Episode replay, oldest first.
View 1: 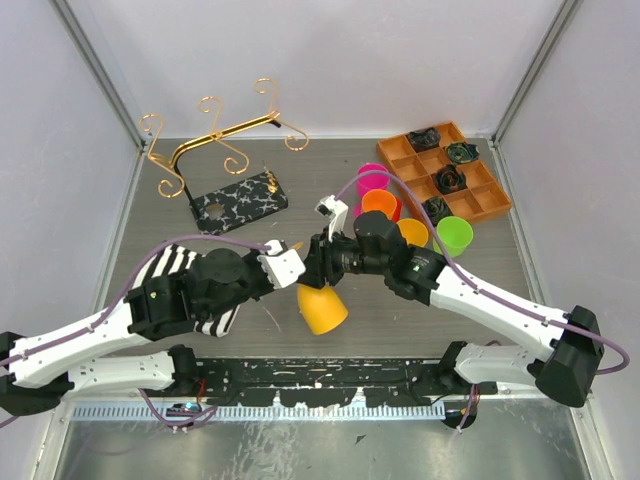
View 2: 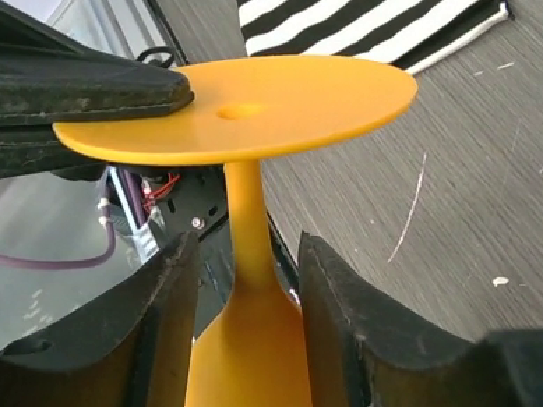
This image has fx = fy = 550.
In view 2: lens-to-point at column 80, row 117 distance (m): 0.109
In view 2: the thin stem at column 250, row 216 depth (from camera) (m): 0.126
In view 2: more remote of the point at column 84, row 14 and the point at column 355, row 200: point at column 84, row 14
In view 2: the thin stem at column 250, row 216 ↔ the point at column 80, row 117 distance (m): 0.043
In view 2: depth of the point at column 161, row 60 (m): 0.550
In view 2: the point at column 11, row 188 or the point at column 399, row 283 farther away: point at column 11, row 188
